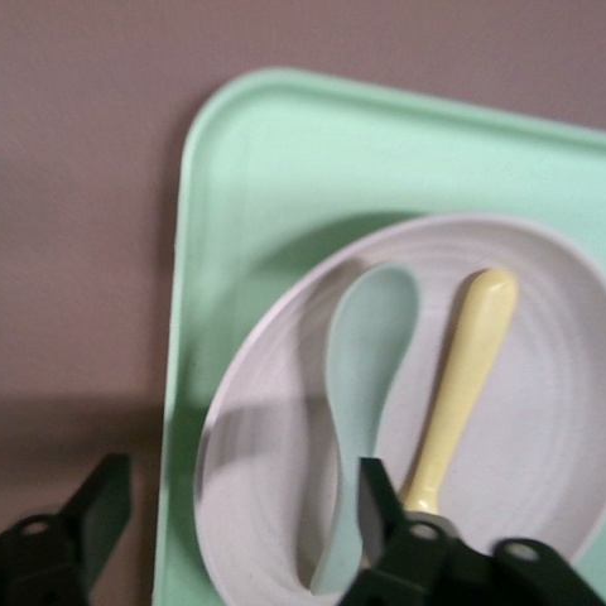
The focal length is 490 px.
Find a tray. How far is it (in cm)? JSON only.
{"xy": [302, 160], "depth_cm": 17.5}
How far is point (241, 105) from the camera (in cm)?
16.4
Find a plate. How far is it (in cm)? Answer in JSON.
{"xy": [538, 466], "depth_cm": 23.2}
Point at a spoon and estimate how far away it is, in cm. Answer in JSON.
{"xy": [490, 299], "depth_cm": 19.7}
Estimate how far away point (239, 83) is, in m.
0.16
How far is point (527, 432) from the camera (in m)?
0.23
